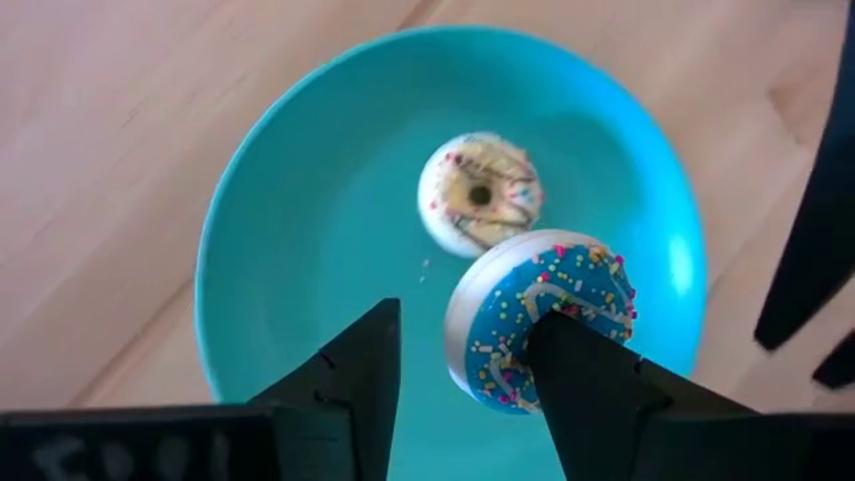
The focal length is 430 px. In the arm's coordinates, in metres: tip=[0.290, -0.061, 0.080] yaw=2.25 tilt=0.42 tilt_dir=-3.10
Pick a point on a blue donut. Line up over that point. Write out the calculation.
Blue donut: at (505, 310)
Spot straight below the gripper: (471, 319)
Gap right in the image ≈ 0.000 m
Gap up in the image ≈ 0.005 m
Image right, in the arm's axes = (cos(yaw), sin(yaw)) = (cos(2.25), sin(2.25)) = (-0.628, 0.778)
Image up, in the arm's axes = (-sin(yaw), cos(yaw)) = (-0.778, -0.628)
Move = gap right · image right + gap up · image up = 0.000 · (-0.628, 0.778) + 0.005 · (-0.778, -0.628) = (-0.004, -0.003) m
Goal = tip + move = (0.290, -0.061) + (-0.004, -0.003) = (0.286, -0.064) m
Length of the move = √((-0.004)² + (-0.003)²) = 0.005 m
Lined up before the move (within 0.02 m)? 0.005 < 0.02, so yes
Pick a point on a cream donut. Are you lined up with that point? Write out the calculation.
Cream donut: at (482, 193)
Spot straight below the gripper: (471, 319)
Gap right in the image ≈ 0.023 m
Gap up in the image ≈ 0.038 m
Image right, in the arm's axes = (cos(yaw), sin(yaw)) = (cos(2.25), sin(2.25)) = (-0.628, 0.778)
Image up, in the arm's axes = (-sin(yaw), cos(yaw)) = (-0.778, -0.628)
Move = gap right · image right + gap up · image up = 0.023 · (-0.628, 0.778) + 0.038 · (-0.778, -0.628) = (-0.044, -0.006) m
Goal = tip + move = (0.290, -0.061) + (-0.044, -0.006) = (0.246, -0.067) m
Length of the move = √((-0.044)² + (-0.006)²) = 0.044 m
Lined up (within 0.02 m)? 0.044 ≥ 0.02, so no
